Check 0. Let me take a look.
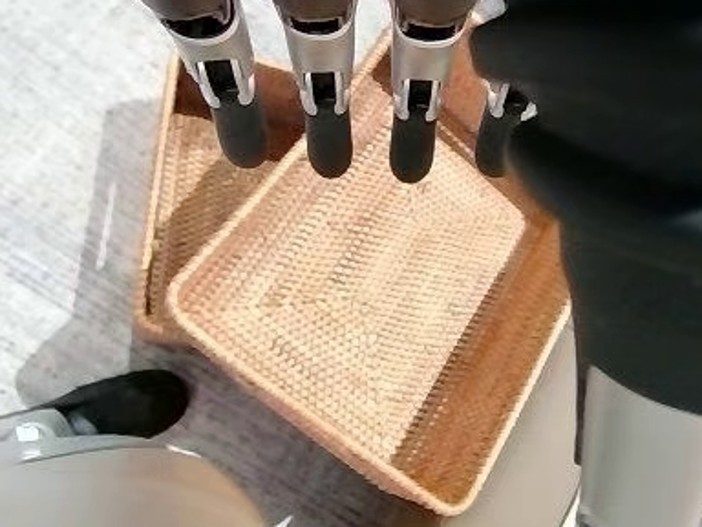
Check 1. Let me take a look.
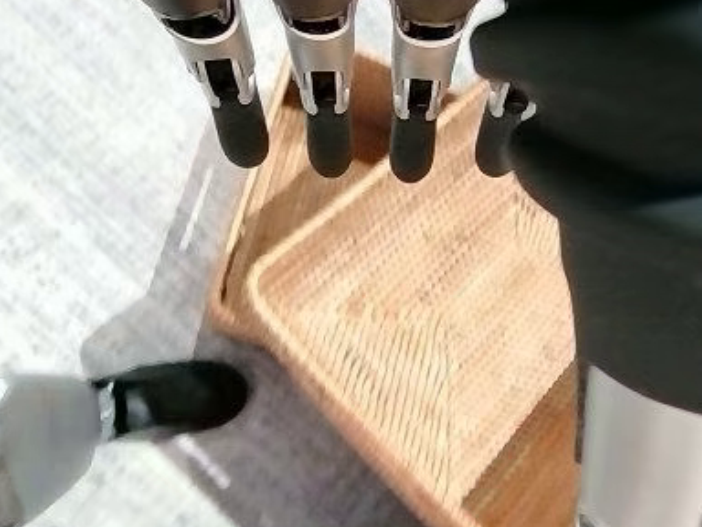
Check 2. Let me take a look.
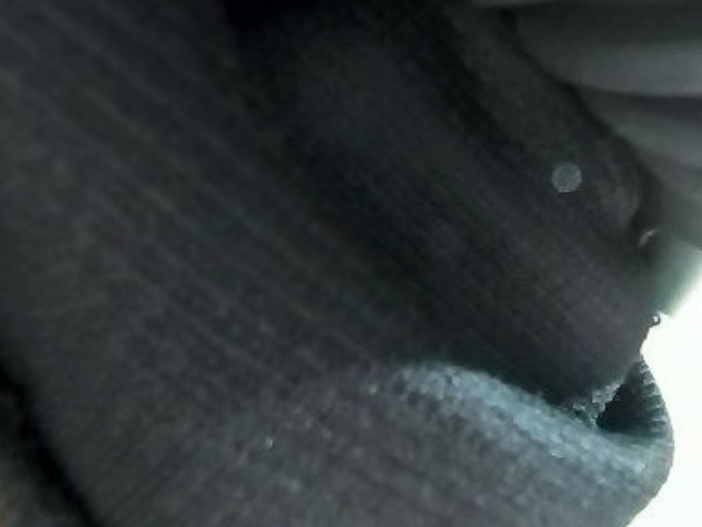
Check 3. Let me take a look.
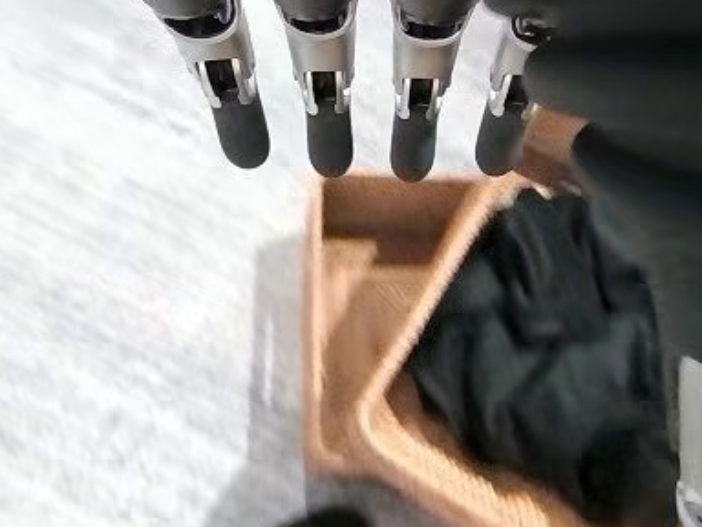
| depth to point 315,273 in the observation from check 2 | 6.3cm |
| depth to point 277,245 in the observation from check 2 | 6.1cm |
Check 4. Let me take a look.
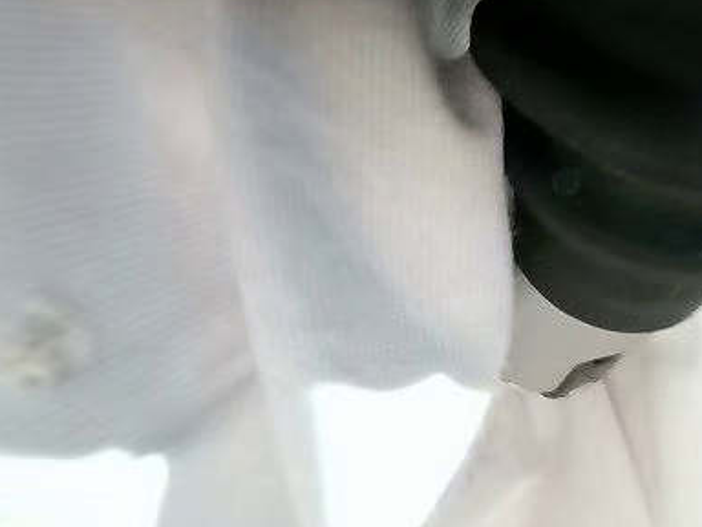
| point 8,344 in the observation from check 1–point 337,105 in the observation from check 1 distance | 50.9cm |
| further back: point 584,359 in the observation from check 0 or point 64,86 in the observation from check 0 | point 64,86 in the observation from check 0 |
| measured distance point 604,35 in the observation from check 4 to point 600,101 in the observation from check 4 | 0.7cm |
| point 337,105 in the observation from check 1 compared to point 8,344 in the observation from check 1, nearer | point 337,105 in the observation from check 1 |
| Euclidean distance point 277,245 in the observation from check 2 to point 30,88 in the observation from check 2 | 2.7cm |
